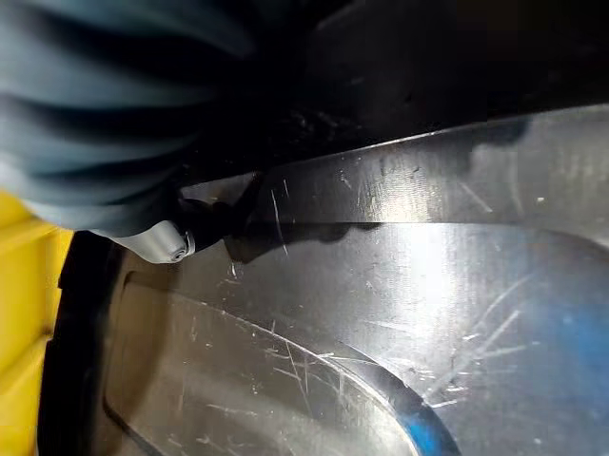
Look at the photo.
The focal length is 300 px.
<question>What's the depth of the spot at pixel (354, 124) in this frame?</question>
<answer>3.2 in.</answer>
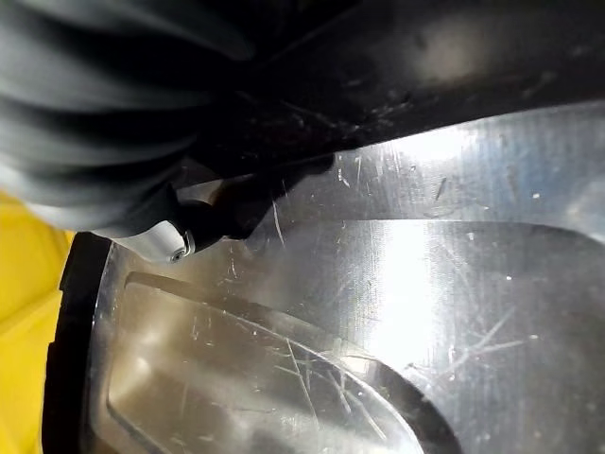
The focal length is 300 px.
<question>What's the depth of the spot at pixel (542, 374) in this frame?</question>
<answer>2.4 in.</answer>
